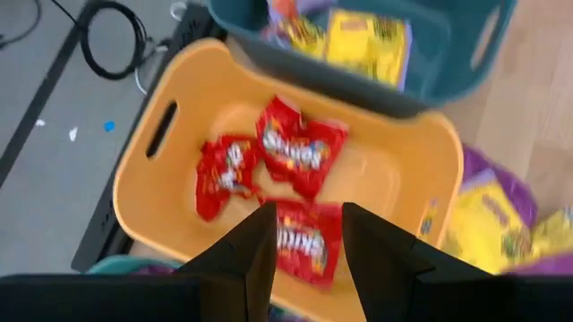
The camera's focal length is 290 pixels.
Which direction in the picture, right or left, would the yellow packet seen at x=369, y=38 travel if it were pushed directly toward the gripper? Left
If each half of the frame held a separate inventory, which half's inventory, right or left, would contain the orange bin seen at x=395, y=174? Right
